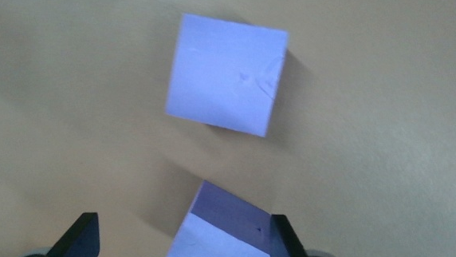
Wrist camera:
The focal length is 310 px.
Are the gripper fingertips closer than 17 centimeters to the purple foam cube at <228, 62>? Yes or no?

yes

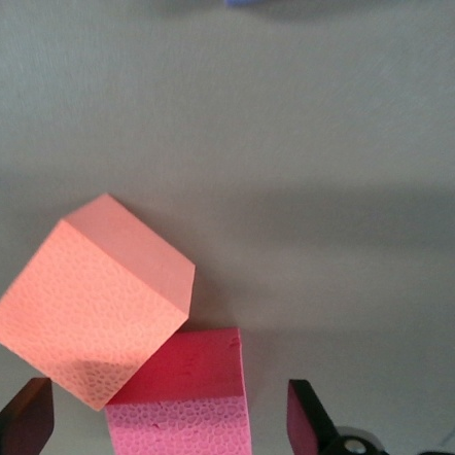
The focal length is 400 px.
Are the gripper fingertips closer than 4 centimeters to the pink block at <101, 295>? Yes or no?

no

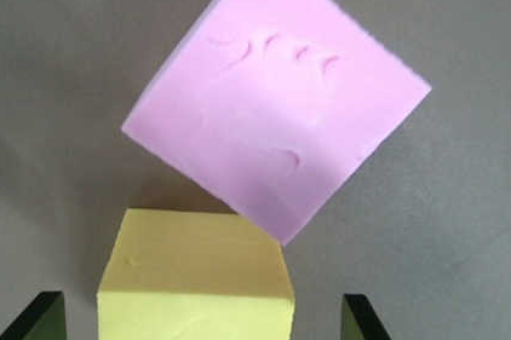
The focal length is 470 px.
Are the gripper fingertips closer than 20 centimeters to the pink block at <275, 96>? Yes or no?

yes

